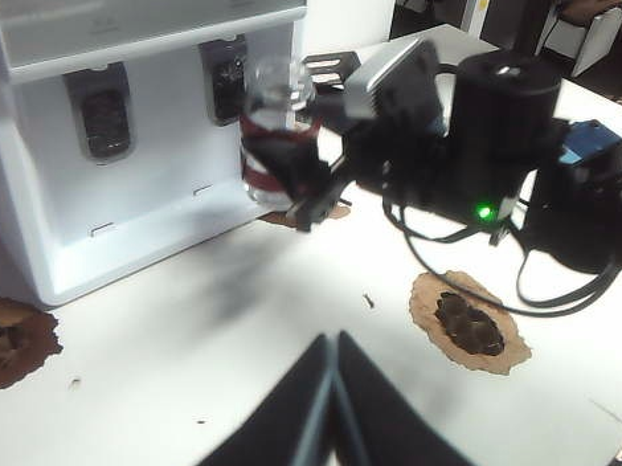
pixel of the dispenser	(x=94, y=216)
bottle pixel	(x=277, y=129)
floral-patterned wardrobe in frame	No.
